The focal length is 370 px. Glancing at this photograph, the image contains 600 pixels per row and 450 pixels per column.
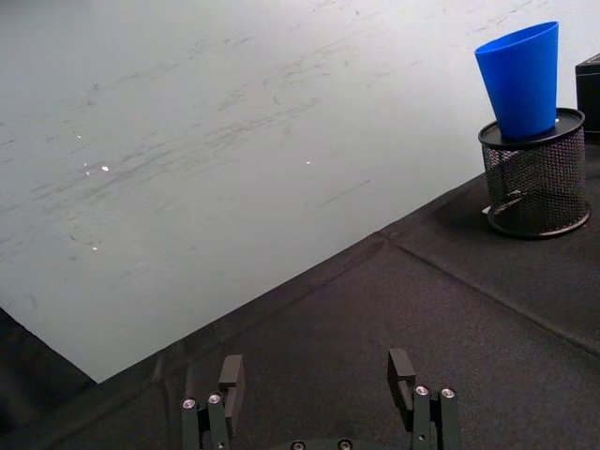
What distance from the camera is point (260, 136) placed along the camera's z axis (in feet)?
2.18

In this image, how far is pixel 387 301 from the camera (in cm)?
35.3

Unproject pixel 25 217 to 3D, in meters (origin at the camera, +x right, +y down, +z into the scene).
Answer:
(-0.447, -0.003, 0.593)

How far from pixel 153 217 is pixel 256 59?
327mm

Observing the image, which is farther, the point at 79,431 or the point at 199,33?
the point at 199,33

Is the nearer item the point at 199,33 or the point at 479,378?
the point at 479,378

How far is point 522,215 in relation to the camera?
13.73 inches

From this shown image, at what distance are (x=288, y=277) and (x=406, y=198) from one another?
307 millimetres

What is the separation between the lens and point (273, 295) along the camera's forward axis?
0.44 meters

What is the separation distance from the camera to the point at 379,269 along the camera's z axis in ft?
1.32

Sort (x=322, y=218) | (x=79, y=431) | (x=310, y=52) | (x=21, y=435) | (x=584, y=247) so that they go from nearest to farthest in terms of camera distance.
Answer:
(x=584, y=247)
(x=79, y=431)
(x=21, y=435)
(x=310, y=52)
(x=322, y=218)

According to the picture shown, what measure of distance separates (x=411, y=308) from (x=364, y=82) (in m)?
0.49

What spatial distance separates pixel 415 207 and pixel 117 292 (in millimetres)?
630

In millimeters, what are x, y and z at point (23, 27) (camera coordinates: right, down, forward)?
(-391, -270, 516)

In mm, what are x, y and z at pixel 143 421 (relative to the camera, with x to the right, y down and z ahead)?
(-145, 185, 336)

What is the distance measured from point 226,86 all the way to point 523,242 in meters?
0.50

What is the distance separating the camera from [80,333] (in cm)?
67.9

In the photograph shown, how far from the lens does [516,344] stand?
26.3 centimetres

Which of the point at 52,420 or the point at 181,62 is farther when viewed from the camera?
the point at 181,62

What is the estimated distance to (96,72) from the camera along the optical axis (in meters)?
0.56

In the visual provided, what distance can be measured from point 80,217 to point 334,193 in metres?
0.46

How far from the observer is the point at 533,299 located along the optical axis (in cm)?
29.0

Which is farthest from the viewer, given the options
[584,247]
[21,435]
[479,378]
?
[21,435]
